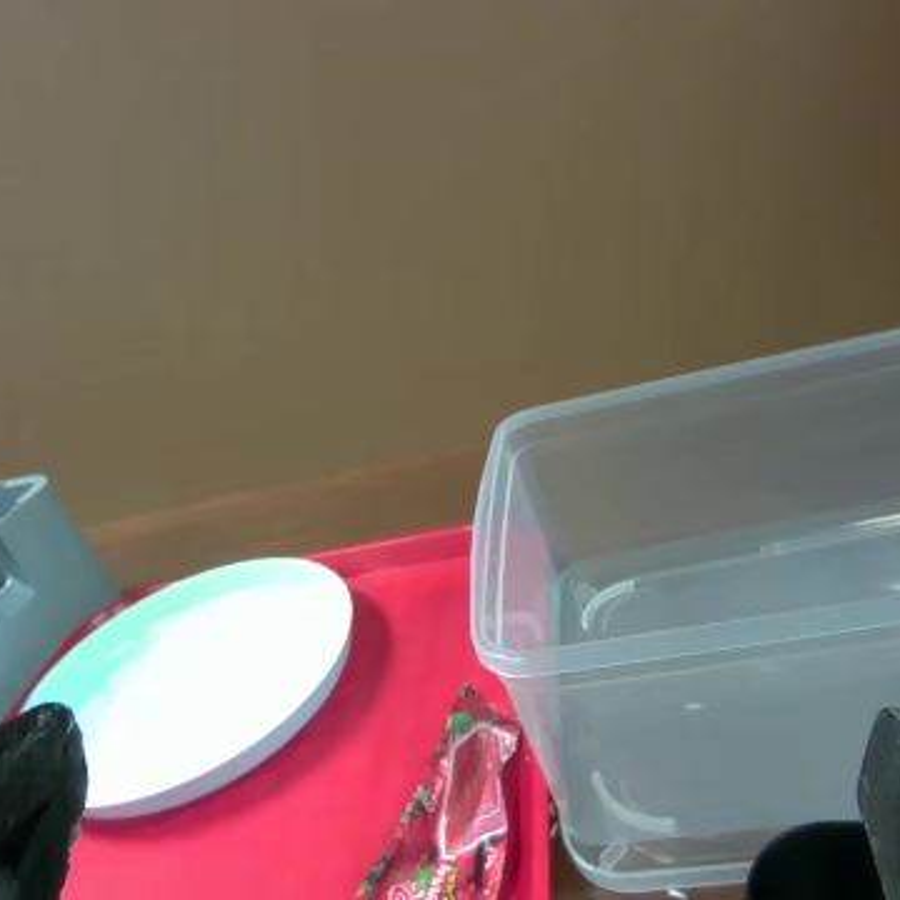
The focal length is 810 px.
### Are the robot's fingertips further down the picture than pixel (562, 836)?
No.

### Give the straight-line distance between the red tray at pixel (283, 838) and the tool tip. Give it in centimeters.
Looks like 27.8 cm.

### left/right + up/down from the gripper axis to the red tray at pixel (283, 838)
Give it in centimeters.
It's 7.8 cm to the left and 21.2 cm down in the gripper's frame.

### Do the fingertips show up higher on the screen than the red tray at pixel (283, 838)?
Yes.

